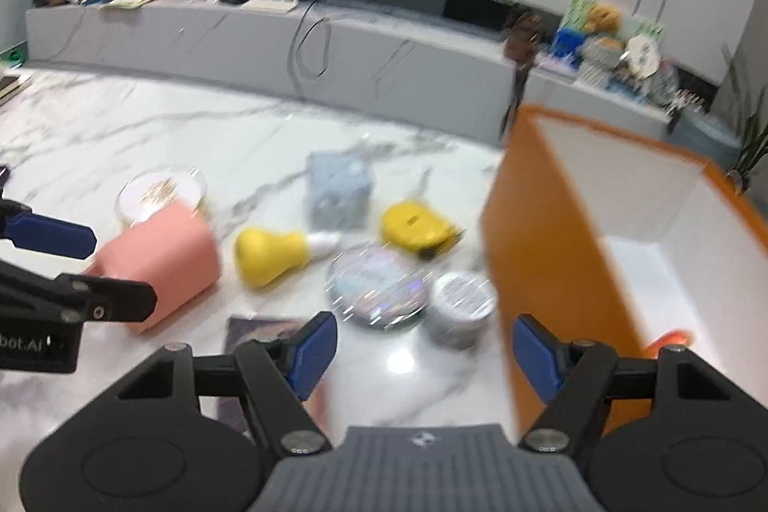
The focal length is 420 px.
In this shot, the vertical image direction of the small silver tin located at (461, 307) with respect to the grey-blue cube located at (339, 191) is down.
The yellow tape measure, as compared with the orange box located at (533, 238), is found further to the left in the image.
The answer for where the grey-blue cube located at (339, 191) is vertically in the image relative to the shiny disc is up.
Moving the orange box located at (533, 238) over to the shiny disc requires a horizontal shift in the frame to the left.
If the yellow tape measure were picked up and set down at the yellow bulb-shaped toy, it would have traveled across the image to the left.
Since the small silver tin located at (461, 307) won't move, the yellow bulb-shaped toy must go to the right in the image to meet it.
